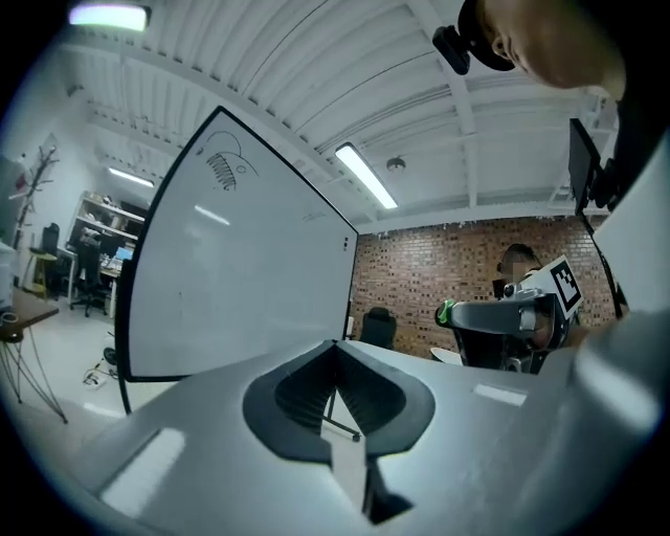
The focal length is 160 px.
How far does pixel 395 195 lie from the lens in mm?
2439

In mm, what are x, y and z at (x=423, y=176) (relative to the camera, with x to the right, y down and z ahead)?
(1252, -1245, 1889)

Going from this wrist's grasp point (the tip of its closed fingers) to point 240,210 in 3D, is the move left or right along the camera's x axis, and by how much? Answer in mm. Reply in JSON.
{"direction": "left", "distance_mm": 330}

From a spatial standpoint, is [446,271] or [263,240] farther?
[446,271]

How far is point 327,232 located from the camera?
3.056 feet

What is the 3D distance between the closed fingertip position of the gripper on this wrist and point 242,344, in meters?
0.56

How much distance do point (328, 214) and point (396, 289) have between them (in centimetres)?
195.8

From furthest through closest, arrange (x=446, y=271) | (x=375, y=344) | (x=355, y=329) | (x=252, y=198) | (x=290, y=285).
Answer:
(x=355, y=329) > (x=375, y=344) > (x=446, y=271) > (x=290, y=285) > (x=252, y=198)

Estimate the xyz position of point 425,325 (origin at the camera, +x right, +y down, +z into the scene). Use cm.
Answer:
(130.7, 86.8, 201.1)

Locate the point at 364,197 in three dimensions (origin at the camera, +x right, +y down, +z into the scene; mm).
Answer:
(541, -1203, 2668)

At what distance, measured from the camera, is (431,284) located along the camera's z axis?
210.2cm

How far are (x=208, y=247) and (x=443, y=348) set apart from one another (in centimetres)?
260.1

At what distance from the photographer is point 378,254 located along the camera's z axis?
2.80 metres

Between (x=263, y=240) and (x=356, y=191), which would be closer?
(x=263, y=240)

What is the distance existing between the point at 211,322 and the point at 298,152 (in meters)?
1.99

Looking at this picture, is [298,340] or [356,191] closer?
[298,340]

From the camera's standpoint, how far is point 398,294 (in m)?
2.39

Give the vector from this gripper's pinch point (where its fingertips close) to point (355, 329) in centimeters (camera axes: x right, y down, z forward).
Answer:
(36.7, 110.3, 259.1)

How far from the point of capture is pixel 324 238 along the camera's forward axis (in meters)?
0.91

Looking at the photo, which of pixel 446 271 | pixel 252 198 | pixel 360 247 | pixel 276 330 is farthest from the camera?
pixel 360 247

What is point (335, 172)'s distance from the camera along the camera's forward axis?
2.07 metres

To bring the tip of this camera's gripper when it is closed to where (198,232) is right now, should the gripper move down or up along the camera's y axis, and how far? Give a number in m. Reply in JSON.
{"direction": "up", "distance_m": 0.146}

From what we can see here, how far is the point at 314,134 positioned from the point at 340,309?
76.02 inches

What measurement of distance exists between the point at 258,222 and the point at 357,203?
230.8cm

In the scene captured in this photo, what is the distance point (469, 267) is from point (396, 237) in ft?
4.17

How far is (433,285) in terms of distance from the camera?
2081 millimetres

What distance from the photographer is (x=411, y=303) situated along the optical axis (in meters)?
2.22
